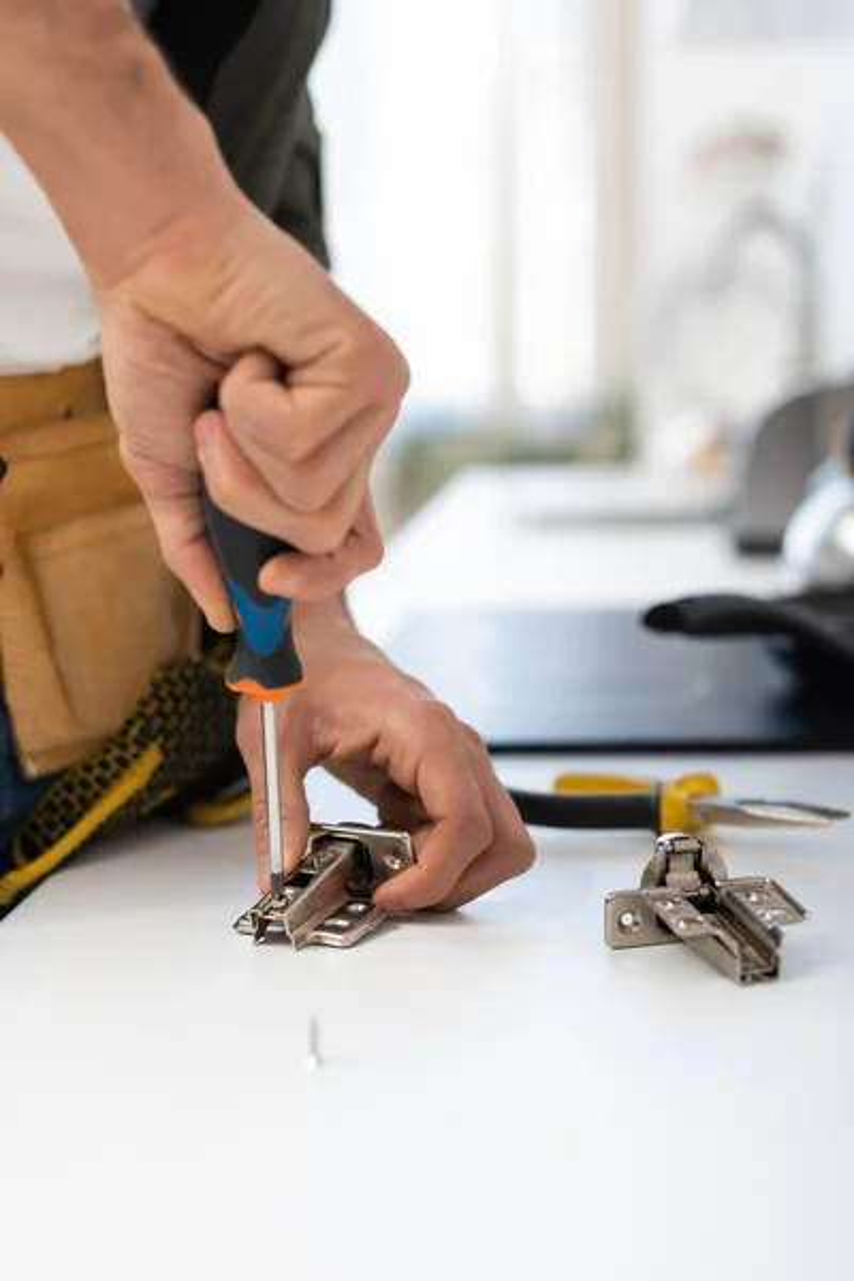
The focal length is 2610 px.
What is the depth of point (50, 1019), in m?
0.860
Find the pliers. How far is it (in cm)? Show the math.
Pixel: (660, 808)
Opposite edges: (515, 799), (848, 816)
Apparent size = √((848 − 515)² + (816 − 799)²) = 333 px
Actual size ≈ 13.3 cm
Depth = focal length × actual size / apparent size = 2610 × 13.3 / 333 = 104.2 cm
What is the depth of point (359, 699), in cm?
99.3
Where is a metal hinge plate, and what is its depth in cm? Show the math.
Pixel: (703, 910)
Opposite edges: (609, 895), (803, 919)
Apparent size = √((803 − 609)² + (919 − 895)²) = 195 px
Actual size ≈ 6.8 cm
Depth = focal length × actual size / apparent size = 2610 × 6.8 / 195 = 91.0 cm
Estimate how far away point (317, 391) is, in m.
0.811
